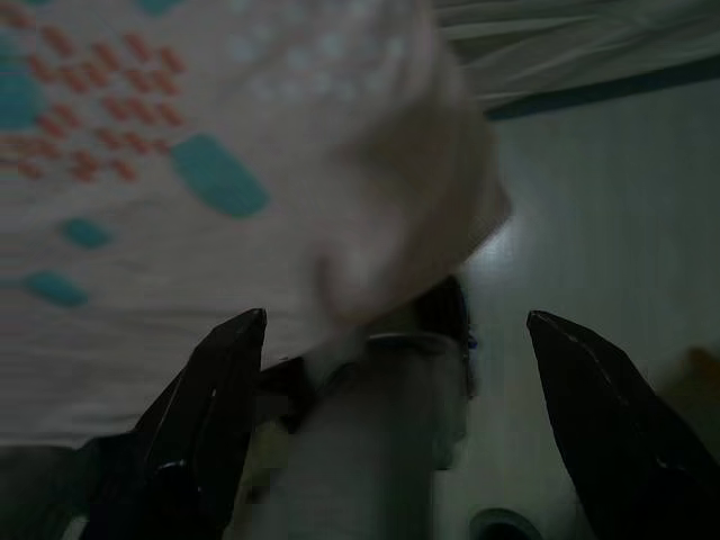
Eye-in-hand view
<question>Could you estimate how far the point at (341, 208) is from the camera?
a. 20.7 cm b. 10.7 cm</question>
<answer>a.</answer>
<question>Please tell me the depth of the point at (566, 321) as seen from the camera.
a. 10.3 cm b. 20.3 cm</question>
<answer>a.</answer>
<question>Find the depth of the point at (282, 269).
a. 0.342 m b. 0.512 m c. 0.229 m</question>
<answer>c.</answer>
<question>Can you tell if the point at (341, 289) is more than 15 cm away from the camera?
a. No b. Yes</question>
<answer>b.</answer>
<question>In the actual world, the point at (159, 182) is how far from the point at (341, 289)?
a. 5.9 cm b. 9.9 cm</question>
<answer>b.</answer>
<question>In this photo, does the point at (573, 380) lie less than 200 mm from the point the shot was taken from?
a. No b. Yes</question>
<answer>b.</answer>
